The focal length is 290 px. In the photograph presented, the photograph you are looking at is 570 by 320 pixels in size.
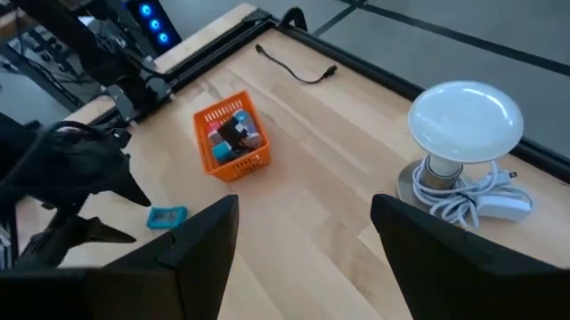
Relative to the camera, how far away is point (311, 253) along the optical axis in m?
0.40

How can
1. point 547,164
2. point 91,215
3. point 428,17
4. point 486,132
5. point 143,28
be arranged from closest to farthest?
point 486,132, point 547,164, point 91,215, point 428,17, point 143,28

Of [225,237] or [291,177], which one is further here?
[291,177]

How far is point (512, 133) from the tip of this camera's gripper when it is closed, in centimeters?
23.6

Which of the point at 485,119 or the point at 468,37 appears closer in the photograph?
the point at 485,119

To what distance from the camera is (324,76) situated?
584mm

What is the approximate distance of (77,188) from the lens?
11.95 inches

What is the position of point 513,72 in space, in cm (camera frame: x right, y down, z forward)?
(121.9, -45.2, 151.7)

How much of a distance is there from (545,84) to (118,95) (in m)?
1.87

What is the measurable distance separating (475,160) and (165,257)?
0.28 meters

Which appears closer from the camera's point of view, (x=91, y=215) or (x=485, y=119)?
(x=485, y=119)

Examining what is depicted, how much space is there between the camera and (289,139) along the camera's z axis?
52.1 centimetres

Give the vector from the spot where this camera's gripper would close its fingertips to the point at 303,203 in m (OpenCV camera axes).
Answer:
(0.019, 0.051, 0.334)

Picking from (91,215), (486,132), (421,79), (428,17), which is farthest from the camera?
(428,17)

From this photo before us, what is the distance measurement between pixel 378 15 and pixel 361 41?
0.30 m

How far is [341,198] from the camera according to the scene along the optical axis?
1.419 ft

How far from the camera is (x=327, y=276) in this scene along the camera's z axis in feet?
1.23

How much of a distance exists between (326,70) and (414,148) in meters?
0.25

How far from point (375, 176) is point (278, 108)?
0.24 metres

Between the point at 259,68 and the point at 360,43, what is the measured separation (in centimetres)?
151.9

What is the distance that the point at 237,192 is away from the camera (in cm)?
48.5

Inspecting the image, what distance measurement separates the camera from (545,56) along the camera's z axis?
4.999 feet

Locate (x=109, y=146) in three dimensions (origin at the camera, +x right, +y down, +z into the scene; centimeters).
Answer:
(-19.0, -1.2, 31.5)

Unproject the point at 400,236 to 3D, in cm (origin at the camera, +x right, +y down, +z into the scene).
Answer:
(3.6, 2.4, 8.8)

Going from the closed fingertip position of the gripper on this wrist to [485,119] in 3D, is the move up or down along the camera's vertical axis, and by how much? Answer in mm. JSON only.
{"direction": "up", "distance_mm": 52}

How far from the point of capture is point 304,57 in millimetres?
641

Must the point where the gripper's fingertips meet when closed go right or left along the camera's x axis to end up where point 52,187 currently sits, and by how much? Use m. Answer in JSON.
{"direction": "left", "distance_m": 0.245}
